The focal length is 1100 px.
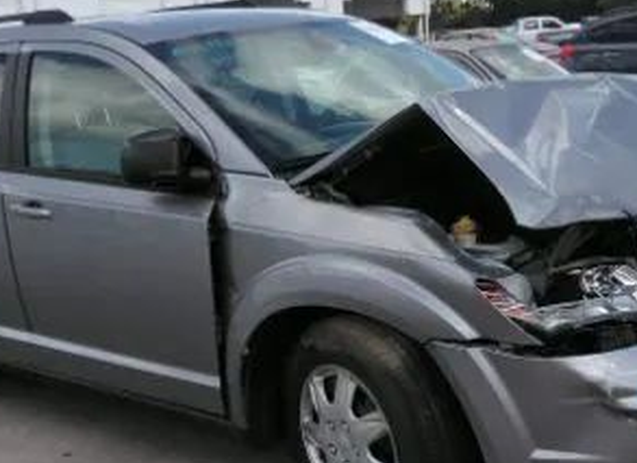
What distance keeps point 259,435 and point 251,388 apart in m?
0.20

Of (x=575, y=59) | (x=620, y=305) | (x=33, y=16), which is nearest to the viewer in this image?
(x=620, y=305)

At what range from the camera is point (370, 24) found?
5.21m

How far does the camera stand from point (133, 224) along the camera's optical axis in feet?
13.3

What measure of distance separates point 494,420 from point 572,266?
525mm

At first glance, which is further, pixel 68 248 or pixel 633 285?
pixel 68 248

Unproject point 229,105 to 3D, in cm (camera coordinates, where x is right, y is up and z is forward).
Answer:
(-32, 46, 399)

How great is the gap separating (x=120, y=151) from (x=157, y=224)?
380mm

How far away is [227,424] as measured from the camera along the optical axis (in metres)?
3.99

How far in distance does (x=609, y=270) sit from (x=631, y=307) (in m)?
0.17

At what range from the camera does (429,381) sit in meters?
3.29

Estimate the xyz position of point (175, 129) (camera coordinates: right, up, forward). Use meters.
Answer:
(-0.51, 0.36, 3.91)

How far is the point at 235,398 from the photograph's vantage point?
386 centimetres

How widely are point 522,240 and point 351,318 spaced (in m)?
0.59

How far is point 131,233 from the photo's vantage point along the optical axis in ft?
13.3

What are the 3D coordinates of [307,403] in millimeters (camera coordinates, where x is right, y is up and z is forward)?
(-37, -577, 3659)

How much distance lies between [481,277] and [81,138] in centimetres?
192

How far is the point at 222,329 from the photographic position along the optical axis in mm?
3840

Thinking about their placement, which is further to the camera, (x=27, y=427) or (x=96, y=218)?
(x=27, y=427)

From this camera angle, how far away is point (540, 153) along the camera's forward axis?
11.0 feet

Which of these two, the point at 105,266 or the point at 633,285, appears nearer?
the point at 633,285

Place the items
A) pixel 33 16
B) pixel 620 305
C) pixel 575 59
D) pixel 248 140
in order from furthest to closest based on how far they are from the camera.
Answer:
1. pixel 575 59
2. pixel 33 16
3. pixel 248 140
4. pixel 620 305

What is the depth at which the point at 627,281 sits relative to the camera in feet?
10.6
